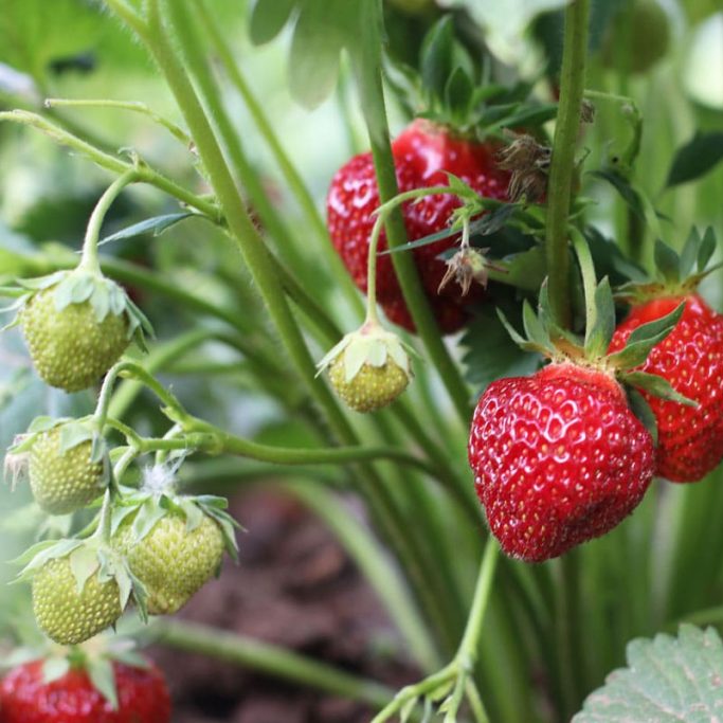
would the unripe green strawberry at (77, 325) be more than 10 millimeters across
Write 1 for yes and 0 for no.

1

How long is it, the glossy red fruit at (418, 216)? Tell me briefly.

Measured end to end, the glossy red fruit at (418, 216) is approximately 35 millimeters.

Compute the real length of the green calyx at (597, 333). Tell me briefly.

At full length, the green calyx at (597, 333) measures close to 35 millimeters.

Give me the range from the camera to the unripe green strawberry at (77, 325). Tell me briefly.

In this image, the depth of the unripe green strawberry at (77, 325) is roughly 238 millimeters.

